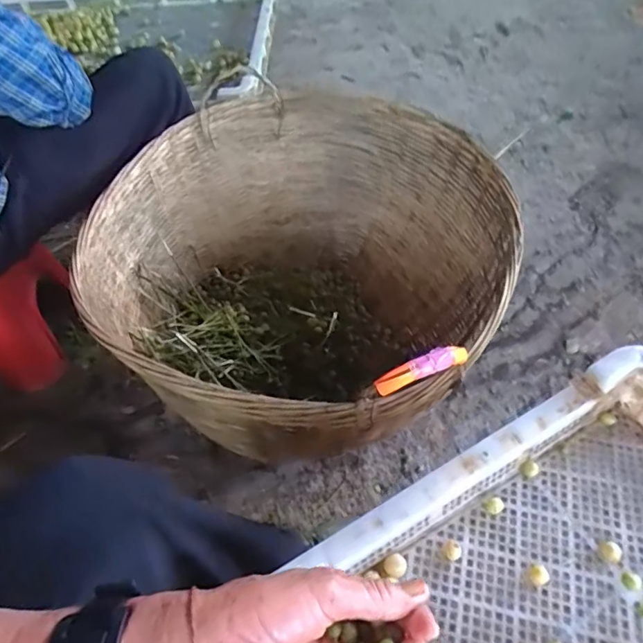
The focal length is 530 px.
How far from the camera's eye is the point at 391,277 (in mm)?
1048

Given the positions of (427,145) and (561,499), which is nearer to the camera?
(561,499)

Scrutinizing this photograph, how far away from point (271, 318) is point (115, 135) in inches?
14.64

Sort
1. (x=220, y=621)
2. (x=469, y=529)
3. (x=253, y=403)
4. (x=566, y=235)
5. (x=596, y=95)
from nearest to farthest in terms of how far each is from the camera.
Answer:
(x=220, y=621), (x=469, y=529), (x=253, y=403), (x=566, y=235), (x=596, y=95)

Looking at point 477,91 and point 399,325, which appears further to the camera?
point 477,91

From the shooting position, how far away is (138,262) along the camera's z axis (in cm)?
83.7

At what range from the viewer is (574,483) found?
1.532 feet

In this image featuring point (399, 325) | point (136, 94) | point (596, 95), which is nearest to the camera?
point (136, 94)

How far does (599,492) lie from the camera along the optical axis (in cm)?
46.2

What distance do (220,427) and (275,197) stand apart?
52.4 cm

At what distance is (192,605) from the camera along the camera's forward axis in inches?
10.37

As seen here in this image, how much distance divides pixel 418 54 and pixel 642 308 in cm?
120.6

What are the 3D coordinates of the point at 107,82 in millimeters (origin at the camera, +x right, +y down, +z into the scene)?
(-306, -342, 761)

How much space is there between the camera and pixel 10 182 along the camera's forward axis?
0.737 meters

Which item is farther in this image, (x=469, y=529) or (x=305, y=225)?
(x=305, y=225)

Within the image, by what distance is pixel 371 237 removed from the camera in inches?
41.98

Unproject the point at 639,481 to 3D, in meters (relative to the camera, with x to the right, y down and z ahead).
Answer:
(0.280, 0.140, 0.467)

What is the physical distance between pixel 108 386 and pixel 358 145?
2.073 ft

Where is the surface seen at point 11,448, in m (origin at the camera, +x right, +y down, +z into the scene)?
(-0.496, 0.203, 0.851)

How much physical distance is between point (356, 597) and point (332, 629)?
29 millimetres

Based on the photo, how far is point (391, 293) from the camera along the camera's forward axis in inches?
41.44

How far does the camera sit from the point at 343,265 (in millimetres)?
1106

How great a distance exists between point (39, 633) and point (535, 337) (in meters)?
0.961
